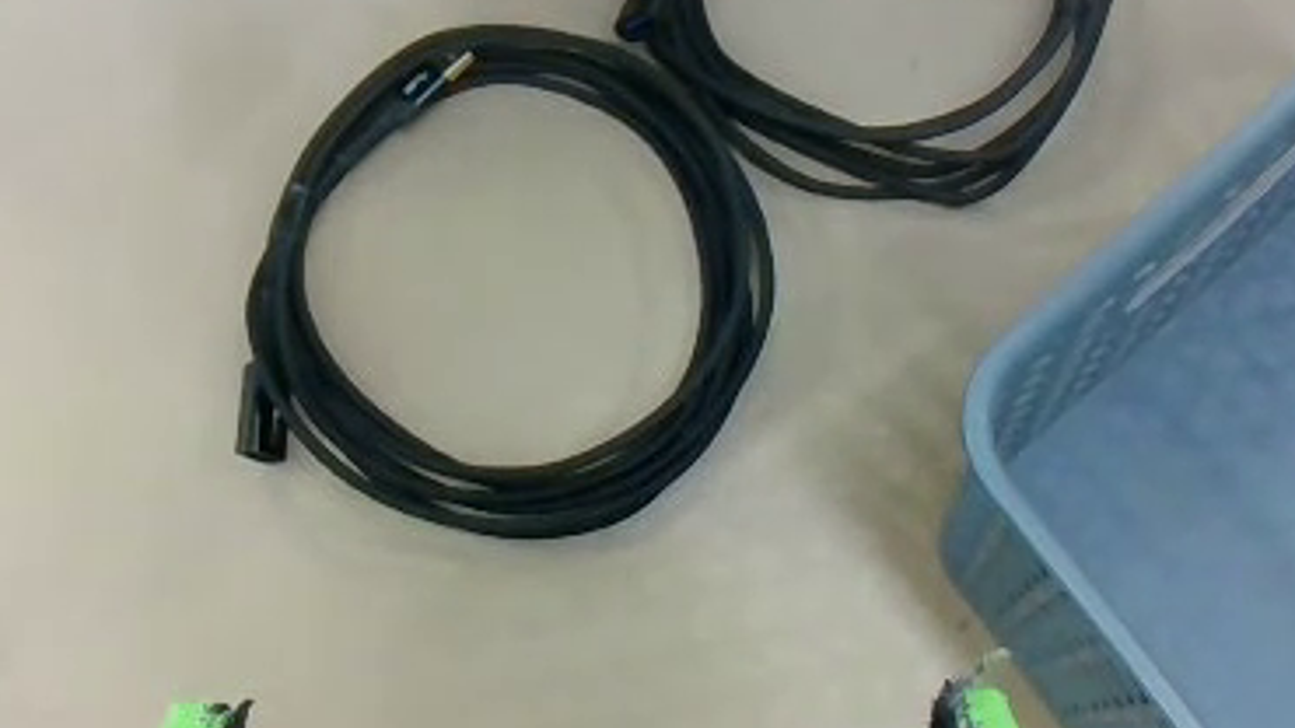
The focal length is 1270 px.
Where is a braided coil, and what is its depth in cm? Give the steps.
Location: (519, 285)
Endpoints: (429, 519), (606, 43)
Size in the image = sqrt((606 - 429)**2 + (519 - 43)**2) = 508 px
True size ~ 16.4 cm
Depth = focal length * true size / size in the image = 1270 * 16.4 / 508 = 41.0 cm
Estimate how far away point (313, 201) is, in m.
0.415
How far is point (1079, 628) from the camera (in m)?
0.249
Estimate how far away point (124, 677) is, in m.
0.383
